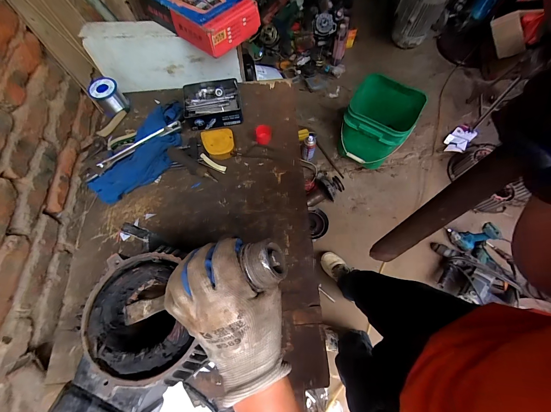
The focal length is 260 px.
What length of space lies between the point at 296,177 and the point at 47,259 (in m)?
0.606

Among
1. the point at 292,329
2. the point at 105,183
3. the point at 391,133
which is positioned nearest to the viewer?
the point at 292,329

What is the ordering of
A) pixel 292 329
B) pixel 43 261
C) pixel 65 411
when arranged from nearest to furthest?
pixel 65 411, pixel 292 329, pixel 43 261

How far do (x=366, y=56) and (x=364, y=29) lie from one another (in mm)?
123

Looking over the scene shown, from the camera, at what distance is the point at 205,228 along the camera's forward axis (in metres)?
0.516

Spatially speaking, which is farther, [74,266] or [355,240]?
[355,240]

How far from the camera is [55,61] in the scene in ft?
2.073

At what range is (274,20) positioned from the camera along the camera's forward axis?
3.662 ft

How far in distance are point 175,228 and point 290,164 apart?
27.6 cm

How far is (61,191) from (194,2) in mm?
545

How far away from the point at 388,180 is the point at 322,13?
797 millimetres

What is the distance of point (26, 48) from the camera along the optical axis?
54.8 cm

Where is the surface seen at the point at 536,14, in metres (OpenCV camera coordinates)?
(0.907, -0.668, 0.896)

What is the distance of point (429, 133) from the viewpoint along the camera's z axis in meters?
1.211

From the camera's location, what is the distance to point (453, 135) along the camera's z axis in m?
1.158

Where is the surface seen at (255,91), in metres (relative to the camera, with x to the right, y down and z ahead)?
(-0.048, -0.278, 0.624)

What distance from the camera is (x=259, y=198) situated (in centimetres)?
55.1

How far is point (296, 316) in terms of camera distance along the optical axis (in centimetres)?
45.9

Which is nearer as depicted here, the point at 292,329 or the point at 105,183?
the point at 292,329

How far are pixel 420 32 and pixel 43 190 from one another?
147.6cm

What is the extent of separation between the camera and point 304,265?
496mm

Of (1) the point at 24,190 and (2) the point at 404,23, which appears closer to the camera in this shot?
(1) the point at 24,190

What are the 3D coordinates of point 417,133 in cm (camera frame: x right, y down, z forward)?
(67.5, -34.8, 122.9)
